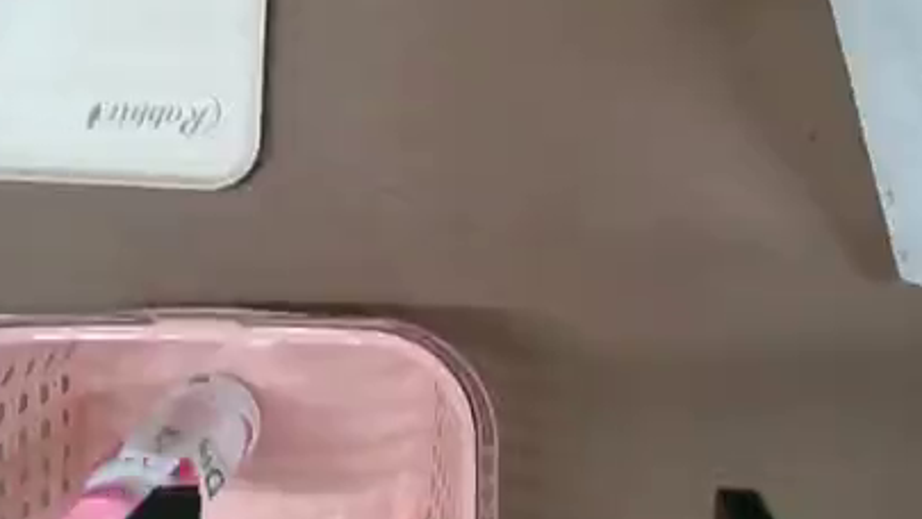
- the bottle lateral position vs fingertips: 17.2 cm to the left.
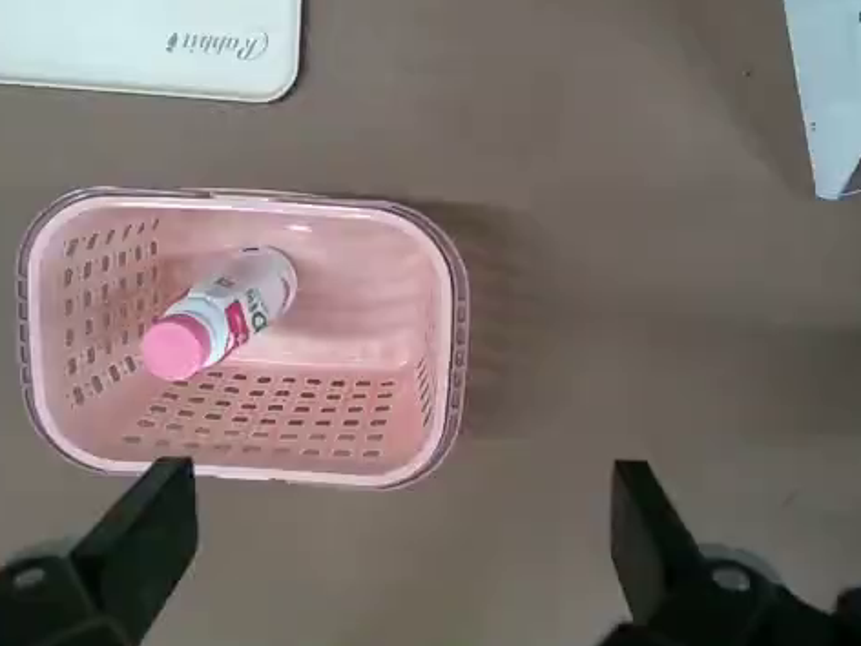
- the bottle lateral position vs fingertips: 14.3 cm to the left.
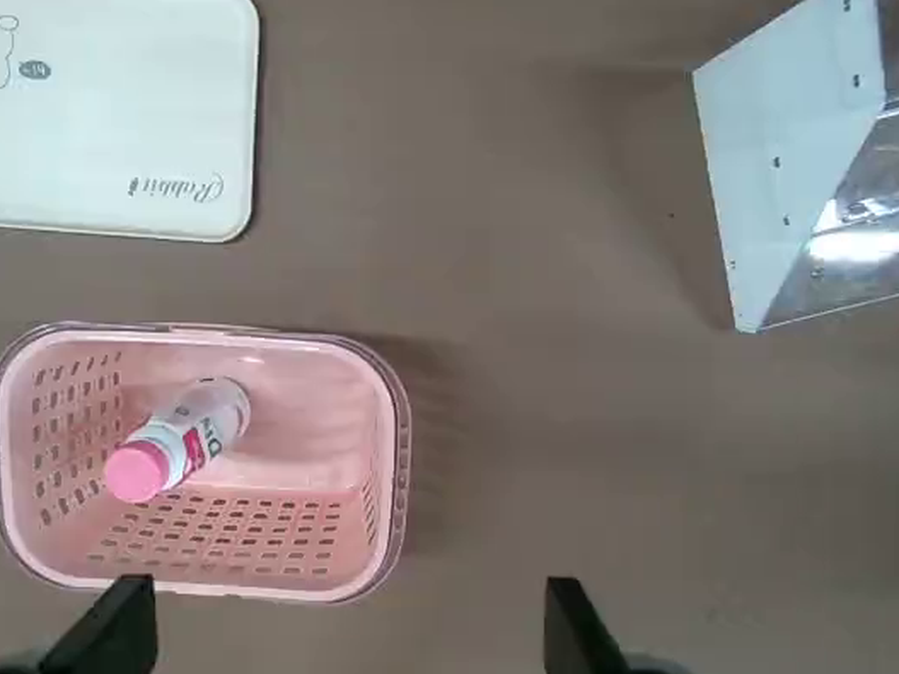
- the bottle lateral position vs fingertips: 14.4 cm to the left.
